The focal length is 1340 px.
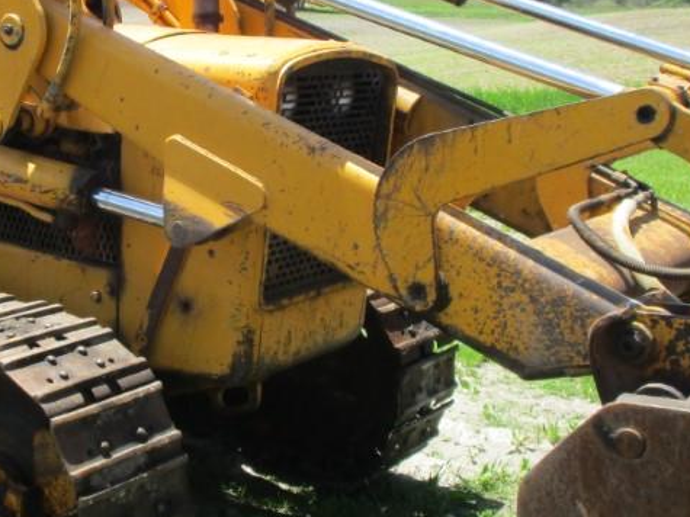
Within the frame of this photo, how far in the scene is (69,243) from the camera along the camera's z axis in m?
4.57

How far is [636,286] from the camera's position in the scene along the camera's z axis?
13.1ft

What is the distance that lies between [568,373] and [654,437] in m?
0.62

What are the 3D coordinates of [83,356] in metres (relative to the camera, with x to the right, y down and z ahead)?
(-0.78, 0.29, 3.94)

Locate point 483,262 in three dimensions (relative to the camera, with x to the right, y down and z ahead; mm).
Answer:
(359, 9, 3585)

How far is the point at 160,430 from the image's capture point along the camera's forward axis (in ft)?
12.9

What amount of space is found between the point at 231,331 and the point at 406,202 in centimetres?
95

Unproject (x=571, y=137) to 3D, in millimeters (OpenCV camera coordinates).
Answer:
(545, -295, 3322)

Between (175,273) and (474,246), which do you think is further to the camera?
(175,273)

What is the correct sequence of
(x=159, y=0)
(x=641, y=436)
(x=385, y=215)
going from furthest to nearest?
1. (x=159, y=0)
2. (x=385, y=215)
3. (x=641, y=436)

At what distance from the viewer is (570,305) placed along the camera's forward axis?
348 centimetres

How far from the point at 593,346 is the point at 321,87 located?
1467 mm

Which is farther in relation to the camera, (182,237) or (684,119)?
(182,237)

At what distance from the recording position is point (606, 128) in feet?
10.7

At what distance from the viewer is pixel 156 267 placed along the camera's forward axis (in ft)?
14.3

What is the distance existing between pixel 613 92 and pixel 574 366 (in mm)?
695

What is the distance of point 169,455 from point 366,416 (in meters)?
1.73

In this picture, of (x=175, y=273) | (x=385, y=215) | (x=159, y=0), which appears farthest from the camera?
(x=159, y=0)

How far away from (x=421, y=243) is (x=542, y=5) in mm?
1233

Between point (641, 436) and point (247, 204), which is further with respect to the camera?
point (247, 204)

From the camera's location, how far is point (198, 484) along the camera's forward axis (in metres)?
5.58

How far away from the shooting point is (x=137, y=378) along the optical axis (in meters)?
3.95

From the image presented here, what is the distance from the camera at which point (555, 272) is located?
354 cm
